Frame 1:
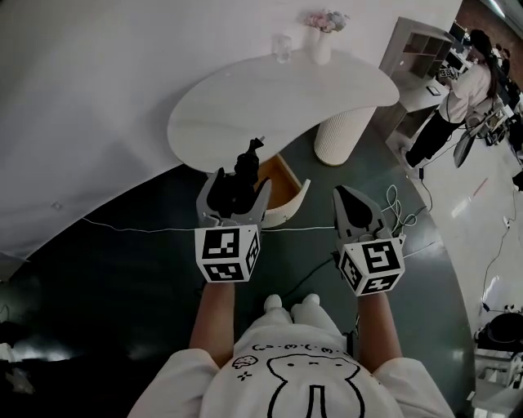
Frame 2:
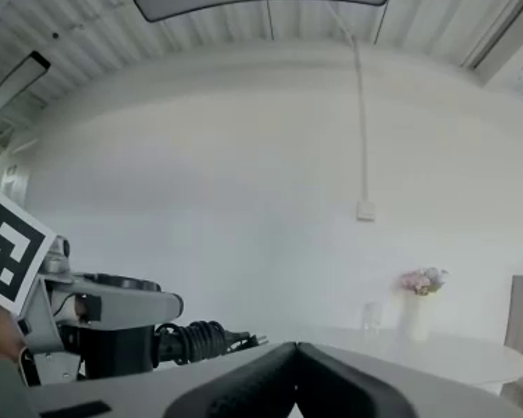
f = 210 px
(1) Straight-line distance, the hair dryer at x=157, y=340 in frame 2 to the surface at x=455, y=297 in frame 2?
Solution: approximately 1283 millimeters
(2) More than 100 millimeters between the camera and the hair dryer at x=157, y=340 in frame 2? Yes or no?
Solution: yes
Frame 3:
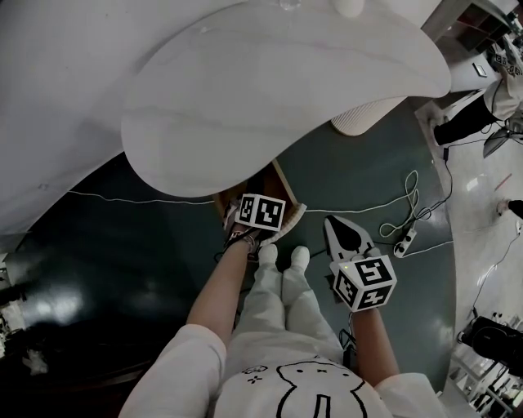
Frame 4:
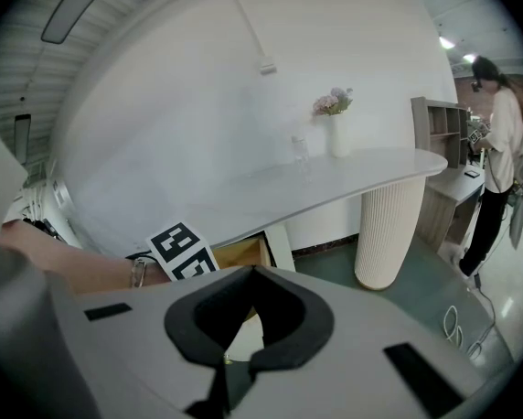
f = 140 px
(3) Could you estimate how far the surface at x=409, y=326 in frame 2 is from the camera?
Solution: approximately 657 millimeters
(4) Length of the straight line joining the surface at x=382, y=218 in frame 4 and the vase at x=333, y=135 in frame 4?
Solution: approximately 443 millimeters
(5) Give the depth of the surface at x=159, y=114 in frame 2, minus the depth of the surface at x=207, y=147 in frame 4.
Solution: 627 millimeters
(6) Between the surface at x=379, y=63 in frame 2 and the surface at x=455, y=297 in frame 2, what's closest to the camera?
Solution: the surface at x=455, y=297 in frame 2
